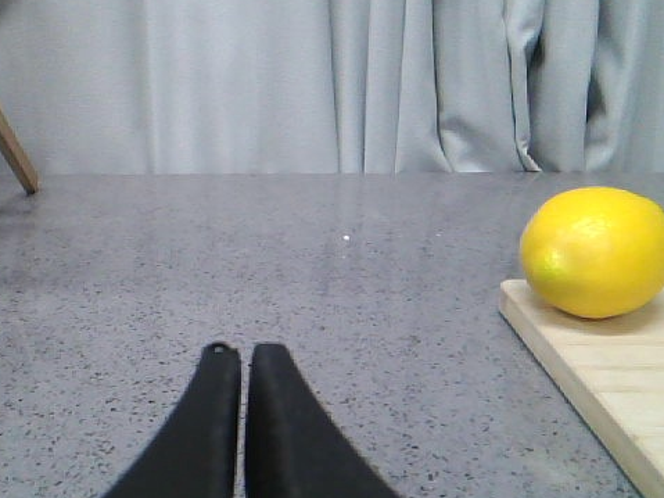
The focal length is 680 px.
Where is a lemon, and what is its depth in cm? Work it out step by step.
Location: (598, 247)
Endpoints: (598, 187), (598, 318)
Span in the image = 318 − 187 = 131 px
Real span ≈ 6.5 cm
Depth = focal length × real span / span in the image = 680 × 6.5 / 131 = 33.7 cm
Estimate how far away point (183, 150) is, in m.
0.718
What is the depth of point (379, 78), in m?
0.684
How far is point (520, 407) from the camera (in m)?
0.309
